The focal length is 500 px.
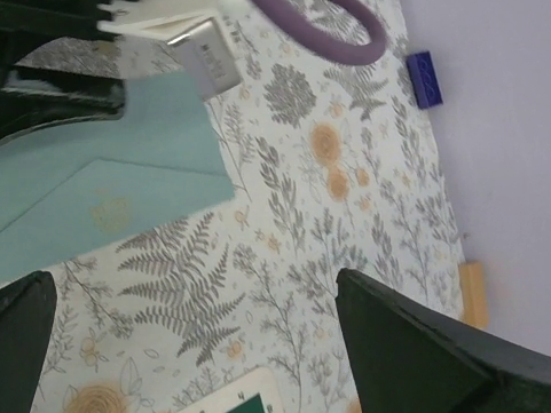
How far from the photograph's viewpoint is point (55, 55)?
0.204 meters

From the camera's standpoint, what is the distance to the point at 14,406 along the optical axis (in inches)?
4.19

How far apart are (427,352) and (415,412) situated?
1.4 centimetres

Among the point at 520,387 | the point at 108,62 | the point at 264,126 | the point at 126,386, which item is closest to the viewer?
the point at 520,387

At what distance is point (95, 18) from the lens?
0.671 ft

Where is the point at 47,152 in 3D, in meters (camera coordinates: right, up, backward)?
(-0.153, 0.037, -0.315)

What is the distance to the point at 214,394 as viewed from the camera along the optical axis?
379 millimetres

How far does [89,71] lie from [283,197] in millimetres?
260

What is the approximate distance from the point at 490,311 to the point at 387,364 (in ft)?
1.882

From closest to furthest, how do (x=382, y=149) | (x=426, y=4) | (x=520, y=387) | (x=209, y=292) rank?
(x=520, y=387) → (x=209, y=292) → (x=382, y=149) → (x=426, y=4)

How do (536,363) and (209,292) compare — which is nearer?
(536,363)

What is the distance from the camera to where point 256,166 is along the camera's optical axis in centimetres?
43.3

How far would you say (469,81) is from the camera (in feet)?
1.901

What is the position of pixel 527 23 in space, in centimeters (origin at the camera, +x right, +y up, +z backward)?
(23.9, 17.7, -52.4)

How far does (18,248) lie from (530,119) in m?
0.499

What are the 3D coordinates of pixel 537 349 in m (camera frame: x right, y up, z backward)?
(0.292, -0.162, -0.604)

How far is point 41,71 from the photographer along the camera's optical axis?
0.644 ft

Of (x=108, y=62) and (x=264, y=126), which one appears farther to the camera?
(x=264, y=126)

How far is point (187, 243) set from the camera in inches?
14.94

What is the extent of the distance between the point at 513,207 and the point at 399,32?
0.230 m

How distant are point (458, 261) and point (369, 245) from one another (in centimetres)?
15.7

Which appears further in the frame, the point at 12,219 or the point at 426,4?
the point at 426,4

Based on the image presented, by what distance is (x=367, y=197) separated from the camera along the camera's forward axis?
0.524 meters
